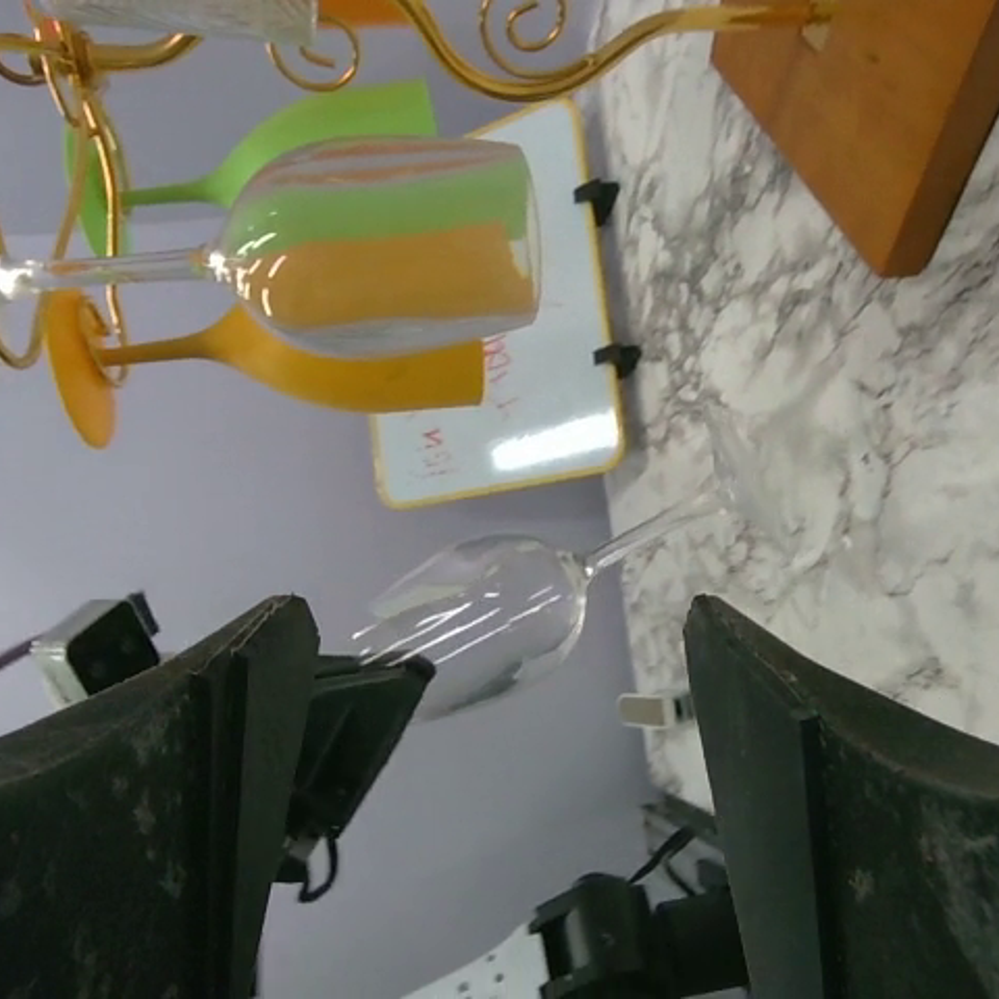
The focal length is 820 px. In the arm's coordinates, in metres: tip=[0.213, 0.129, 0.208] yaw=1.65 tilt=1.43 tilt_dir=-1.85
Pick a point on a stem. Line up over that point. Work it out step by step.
Stem: pixel (19, 279)
Spot straight below the gripper: right of the image
Offset right in the image ≈ -0.150 m
Offset up in the image ≈ 0.032 m
Image right, in the arm's axes = (cos(yaw), sin(yaw)) = (cos(1.65), sin(1.65)) = (-0.079, 0.997)
Image up, in the arm's axes = (-sin(yaw), cos(yaw)) = (-0.997, -0.079)
Move = offset right · image right + offset up · image up = -0.150 · (-0.079, 0.997) + 0.032 · (-0.997, -0.079) = (-0.020, -0.152) m
New position = tip + move = (0.213, 0.129) + (-0.020, -0.152) = (0.193, -0.023) m
Length of the move = √((-0.020)² + (-0.152)²) = 0.153 m
Already lined up (within 0.02 m)? 0.153 ≥ 0.02, so no
